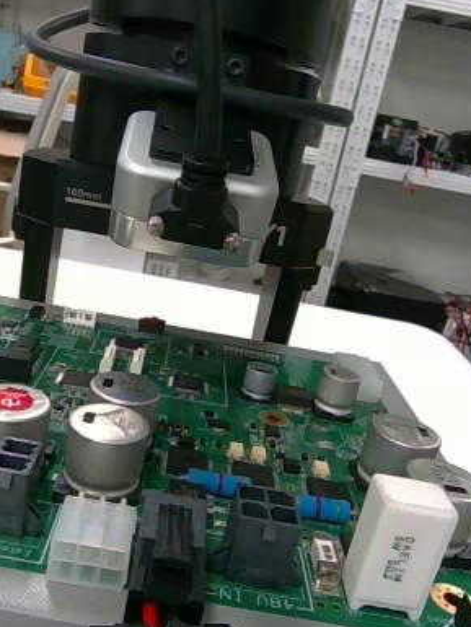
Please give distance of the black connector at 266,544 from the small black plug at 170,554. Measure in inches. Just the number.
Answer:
0.7
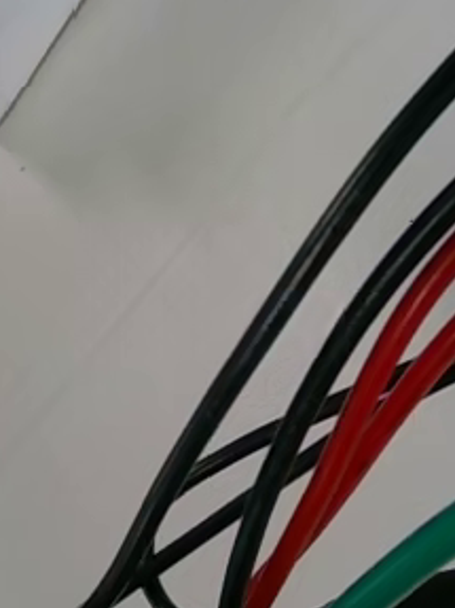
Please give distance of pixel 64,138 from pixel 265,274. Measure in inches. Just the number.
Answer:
5.5
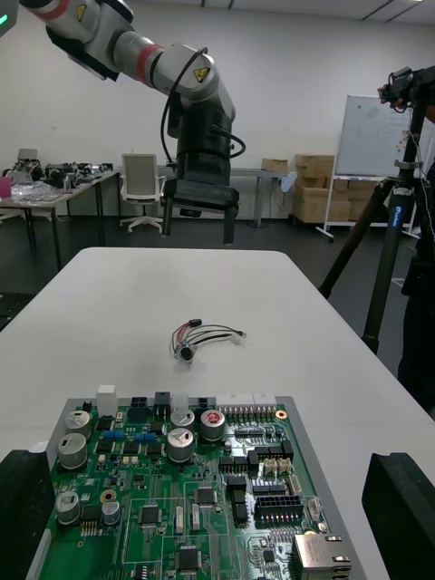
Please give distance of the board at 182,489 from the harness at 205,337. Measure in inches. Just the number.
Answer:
18.7
